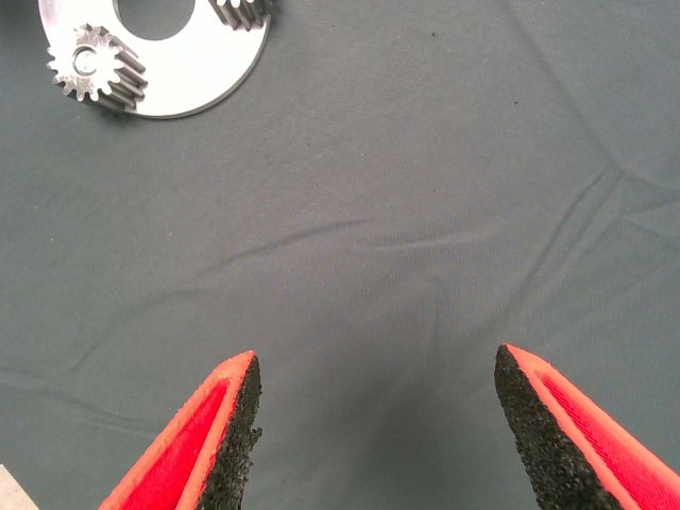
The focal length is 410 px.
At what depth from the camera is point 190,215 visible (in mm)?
256

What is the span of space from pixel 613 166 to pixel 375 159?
5.82 inches

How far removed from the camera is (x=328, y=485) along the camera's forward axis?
27.2 cm

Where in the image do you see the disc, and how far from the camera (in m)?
(201,74), 0.241 m

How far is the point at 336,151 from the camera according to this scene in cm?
25.2

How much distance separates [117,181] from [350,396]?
0.20 m

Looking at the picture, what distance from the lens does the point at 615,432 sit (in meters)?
0.07

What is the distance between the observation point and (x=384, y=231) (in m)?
0.26

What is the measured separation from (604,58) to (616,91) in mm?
21

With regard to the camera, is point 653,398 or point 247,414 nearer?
point 247,414

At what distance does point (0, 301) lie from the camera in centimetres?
26.2

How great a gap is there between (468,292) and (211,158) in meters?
0.18

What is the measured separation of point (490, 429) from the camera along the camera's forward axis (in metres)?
0.27

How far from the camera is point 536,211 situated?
0.25 meters

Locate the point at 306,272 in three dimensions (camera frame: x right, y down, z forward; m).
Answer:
(-0.023, 0.006, 0.259)

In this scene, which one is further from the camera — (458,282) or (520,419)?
(458,282)

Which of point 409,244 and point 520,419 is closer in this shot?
point 520,419

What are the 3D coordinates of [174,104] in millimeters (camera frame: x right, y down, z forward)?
(-101, -95, 244)
